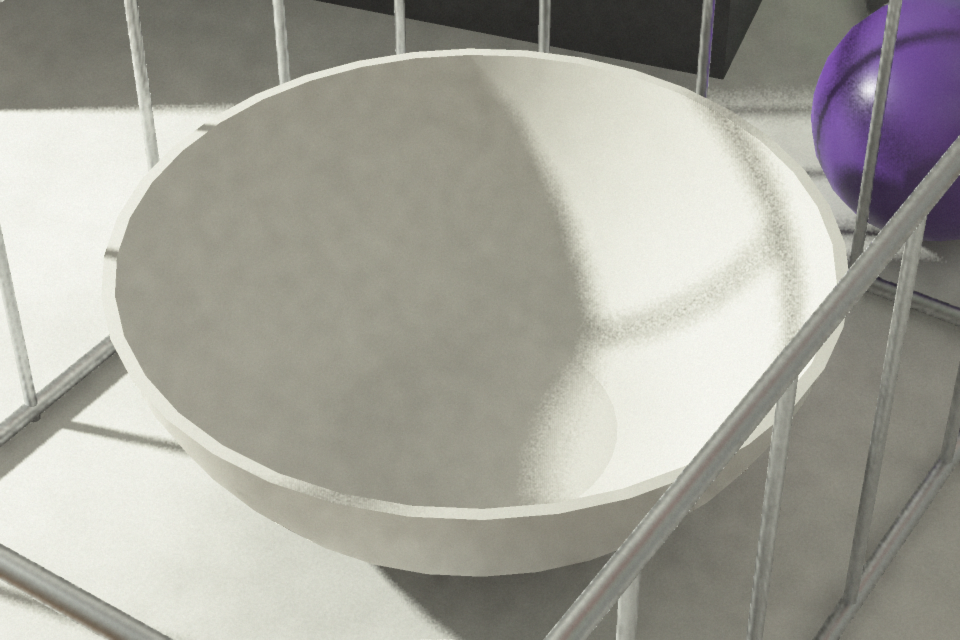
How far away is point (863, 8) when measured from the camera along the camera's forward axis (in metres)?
0.637

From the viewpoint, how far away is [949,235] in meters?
0.522

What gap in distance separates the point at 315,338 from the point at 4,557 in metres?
0.210

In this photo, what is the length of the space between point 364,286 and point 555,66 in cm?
7.6

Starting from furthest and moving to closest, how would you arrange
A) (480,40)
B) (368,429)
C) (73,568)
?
(480,40), (368,429), (73,568)

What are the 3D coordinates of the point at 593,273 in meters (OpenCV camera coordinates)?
(0.030, -0.012, 0.511)

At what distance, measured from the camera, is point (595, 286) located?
51.0cm

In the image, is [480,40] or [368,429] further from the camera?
[480,40]

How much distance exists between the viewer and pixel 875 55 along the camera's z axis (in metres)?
0.508

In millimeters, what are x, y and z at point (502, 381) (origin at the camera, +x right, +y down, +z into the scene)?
(6, 16, 494)

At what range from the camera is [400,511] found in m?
0.383

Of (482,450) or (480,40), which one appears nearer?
(482,450)

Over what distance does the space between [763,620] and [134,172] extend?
27.1 centimetres

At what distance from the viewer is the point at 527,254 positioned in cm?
51.7

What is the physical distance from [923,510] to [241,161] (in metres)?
0.189

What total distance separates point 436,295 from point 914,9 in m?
0.147

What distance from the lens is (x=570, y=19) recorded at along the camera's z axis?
612 mm

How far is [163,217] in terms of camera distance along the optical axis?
0.471 m

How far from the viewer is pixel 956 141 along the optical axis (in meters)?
0.376

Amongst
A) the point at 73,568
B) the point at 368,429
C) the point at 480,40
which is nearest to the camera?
the point at 73,568

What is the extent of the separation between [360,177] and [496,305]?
0.049 m

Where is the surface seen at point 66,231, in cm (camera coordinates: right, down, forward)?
(-11.7, -2.5, 54.9)

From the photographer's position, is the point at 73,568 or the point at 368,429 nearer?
the point at 73,568
